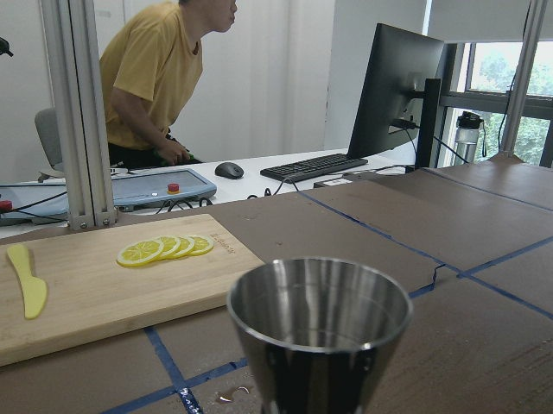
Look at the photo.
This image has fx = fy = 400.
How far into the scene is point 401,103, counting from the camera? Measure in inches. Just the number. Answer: 43.6
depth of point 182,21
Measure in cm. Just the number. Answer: 135.4
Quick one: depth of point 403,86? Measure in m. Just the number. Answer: 1.079
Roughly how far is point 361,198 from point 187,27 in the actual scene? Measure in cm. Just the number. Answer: 95.4
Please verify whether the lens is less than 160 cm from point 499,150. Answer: yes
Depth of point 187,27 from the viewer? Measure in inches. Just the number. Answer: 54.4
